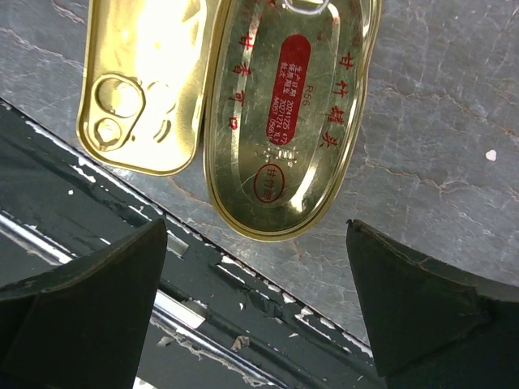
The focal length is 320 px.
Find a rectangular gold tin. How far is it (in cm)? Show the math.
Pixel: (146, 81)
Edge pixels: (84, 77), (204, 89)
Span in pixels = √((204 - 84)² + (89 - 77)²) = 121 px
Actual span ≈ 5.3 cm
Depth = focal length · actual span / span in pixels = 320 · 5.3 / 121 = 14.0 cm
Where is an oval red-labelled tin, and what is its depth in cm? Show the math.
Pixel: (284, 121)
Edge pixels: (278, 144), (299, 34)
Span in pixels = √((299 - 278)² + (144 - 34)²) = 112 px
Actual span ≈ 5.0 cm
Depth = focal length · actual span / span in pixels = 320 · 5.0 / 112 = 14.3 cm
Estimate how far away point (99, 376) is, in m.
0.089
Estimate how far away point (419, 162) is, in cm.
19.7
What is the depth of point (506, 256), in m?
0.212
